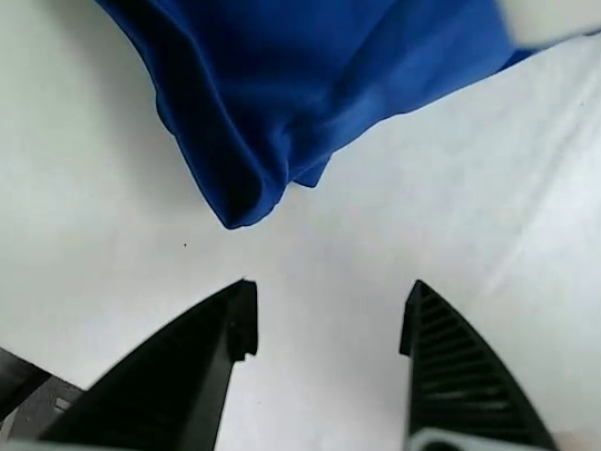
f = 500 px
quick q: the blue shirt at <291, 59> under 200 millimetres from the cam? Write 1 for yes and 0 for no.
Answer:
1
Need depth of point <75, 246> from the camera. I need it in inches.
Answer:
9.0 inches.
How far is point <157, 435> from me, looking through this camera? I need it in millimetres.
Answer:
82 millimetres.
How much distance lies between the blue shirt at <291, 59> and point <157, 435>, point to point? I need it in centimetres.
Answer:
11.9 centimetres.
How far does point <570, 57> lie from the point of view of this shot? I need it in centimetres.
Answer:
18.6 centimetres.
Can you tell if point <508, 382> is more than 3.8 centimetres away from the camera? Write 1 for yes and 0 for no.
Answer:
1
